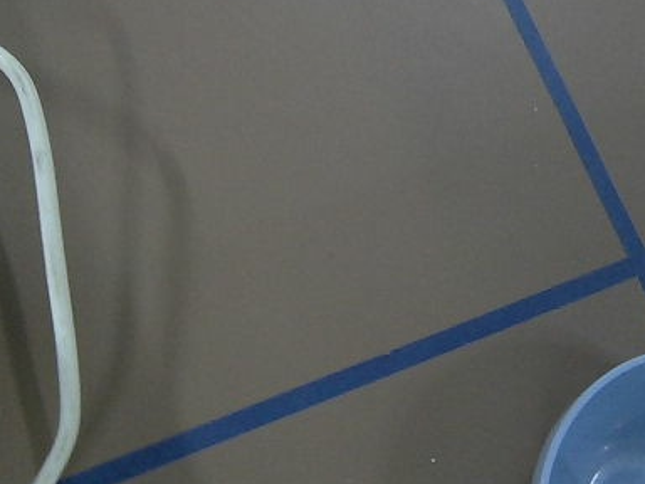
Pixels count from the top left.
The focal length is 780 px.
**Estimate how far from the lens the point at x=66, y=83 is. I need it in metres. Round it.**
It's about 0.28 metres away.

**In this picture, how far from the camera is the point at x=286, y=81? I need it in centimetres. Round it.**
29 centimetres from the camera.

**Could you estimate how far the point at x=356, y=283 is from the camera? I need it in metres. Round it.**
Roughly 0.27 metres.

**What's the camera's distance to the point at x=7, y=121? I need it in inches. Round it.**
11 inches.

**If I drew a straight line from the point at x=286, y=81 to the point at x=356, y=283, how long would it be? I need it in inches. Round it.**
About 3 inches.

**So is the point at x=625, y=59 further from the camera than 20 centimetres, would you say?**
yep

